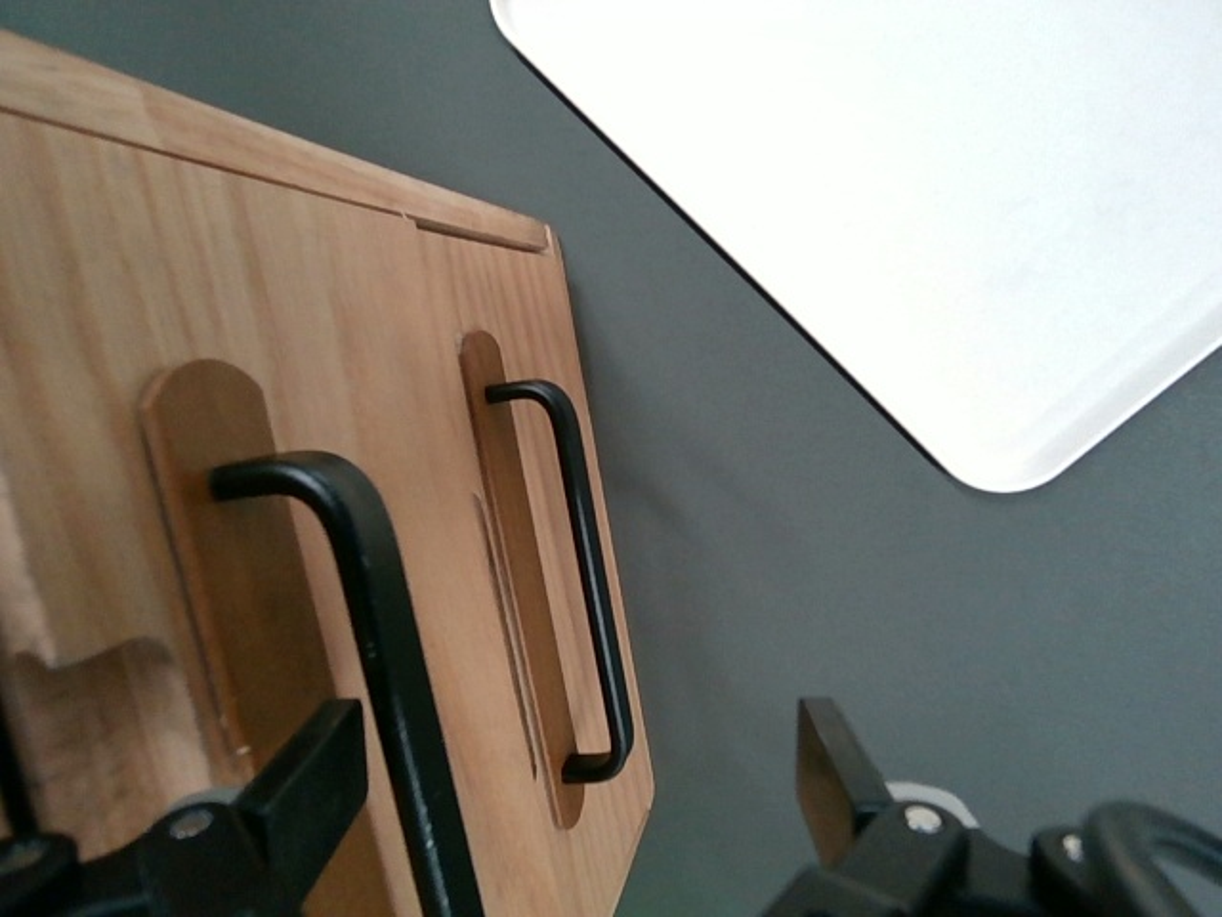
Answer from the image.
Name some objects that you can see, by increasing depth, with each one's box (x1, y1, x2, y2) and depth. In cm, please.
1. wooden cabinet: [0, 34, 653, 917]; 14.4 cm
2. white tray: [493, 0, 1222, 491]; 34.1 cm

